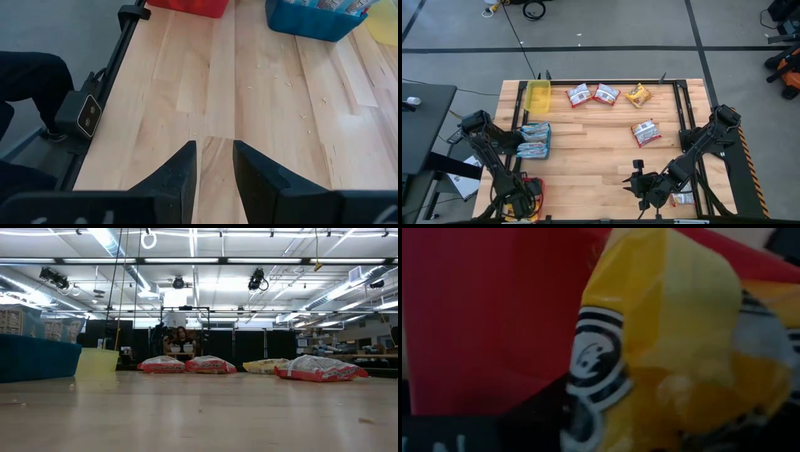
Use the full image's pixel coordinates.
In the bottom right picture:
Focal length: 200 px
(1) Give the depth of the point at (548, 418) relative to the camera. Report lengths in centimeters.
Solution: about 6cm
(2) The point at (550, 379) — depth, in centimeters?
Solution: about 14cm
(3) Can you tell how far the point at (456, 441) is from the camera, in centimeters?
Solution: about 3cm
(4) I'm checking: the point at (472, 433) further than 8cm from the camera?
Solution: no
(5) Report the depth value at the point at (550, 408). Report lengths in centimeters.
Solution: about 6cm
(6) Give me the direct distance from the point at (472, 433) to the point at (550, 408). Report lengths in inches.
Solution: about 1in
